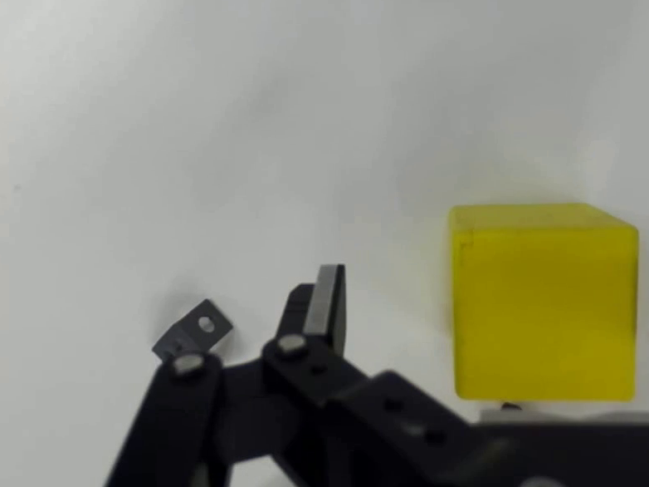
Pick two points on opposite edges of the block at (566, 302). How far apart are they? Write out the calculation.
Real size ≈ 5.0 cm
Edge pixels: (452, 304), (637, 301)
Apparent size = √((637 - 452)² + (304 - 301)²) = 185 px
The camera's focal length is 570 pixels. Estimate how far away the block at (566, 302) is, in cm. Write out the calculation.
Depth = focal length · real size / apparent size = 570 · 5.0 / 185 = 15.4 cm
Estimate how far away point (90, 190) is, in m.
0.21
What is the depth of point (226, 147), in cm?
20.8
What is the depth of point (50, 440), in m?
0.23
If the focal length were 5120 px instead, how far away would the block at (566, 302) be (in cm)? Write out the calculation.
Depth = focal length · real size / apparent size = 5120 · 5.0 / 185 = 138.4 cm
